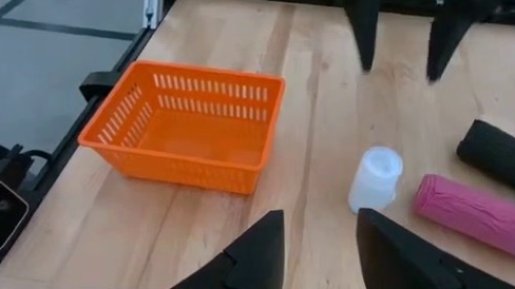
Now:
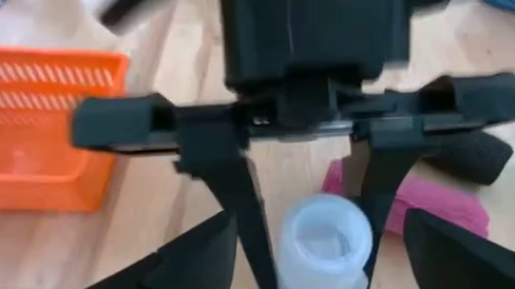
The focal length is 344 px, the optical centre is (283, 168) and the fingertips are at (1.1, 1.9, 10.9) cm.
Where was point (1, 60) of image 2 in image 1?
[183, 75]
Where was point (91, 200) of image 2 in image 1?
[251, 187]
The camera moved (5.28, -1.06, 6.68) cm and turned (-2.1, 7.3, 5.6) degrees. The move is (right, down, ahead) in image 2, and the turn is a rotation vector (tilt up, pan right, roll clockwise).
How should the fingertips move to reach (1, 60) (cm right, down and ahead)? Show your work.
Same point in image 1: (183, 75)
Lens distortion: small
Without the rotation = (183, 75) rotated by (2.1, -7.3, -5.6) degrees = (122, 69)
Shift in x = 122 - 1 = 121 px
Pixels from centre = 122 - 283 = -161 px
Depth = (focal length * move right - pixels from centre * move ahead) / shift = (344 * 5.28 - (-161) * 6.68) / 121 = (1816.32 - (-1075.48)) / 121 = 2891.8 / 121 = 23.9 cm
Right of the camera: about -19.9 cm
Down from the camera: about -7.6 cm
From the fingertips = (right, down, depth) - fingertips = (-19.9, -7.6, 23.9) - (1.1, 1.9, 10.9) = (-21.0, -9.5, 13.0) cm
Between the fingers? no
